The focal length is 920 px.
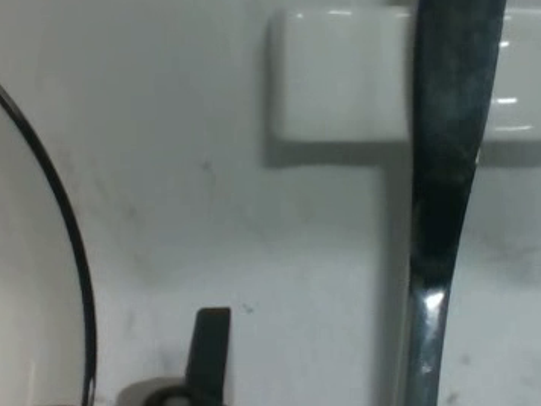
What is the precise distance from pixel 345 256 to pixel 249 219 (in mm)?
25

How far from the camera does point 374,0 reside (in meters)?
0.216

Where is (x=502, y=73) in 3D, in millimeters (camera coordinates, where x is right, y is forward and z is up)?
(51, 203, 29)

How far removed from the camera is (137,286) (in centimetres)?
22.3

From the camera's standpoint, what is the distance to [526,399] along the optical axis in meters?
0.231

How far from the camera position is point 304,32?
0.668 ft

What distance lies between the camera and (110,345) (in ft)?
0.738

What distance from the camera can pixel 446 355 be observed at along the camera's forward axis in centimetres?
22.8

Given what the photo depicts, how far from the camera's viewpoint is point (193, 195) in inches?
8.69

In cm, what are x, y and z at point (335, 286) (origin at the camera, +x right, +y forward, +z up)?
(1.6, 22.5, -2.0)

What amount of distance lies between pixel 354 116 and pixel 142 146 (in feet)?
0.169

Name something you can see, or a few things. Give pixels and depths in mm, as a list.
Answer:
- knife (461, 93): 201 mm

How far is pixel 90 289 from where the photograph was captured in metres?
0.197

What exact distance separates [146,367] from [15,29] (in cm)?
8.6
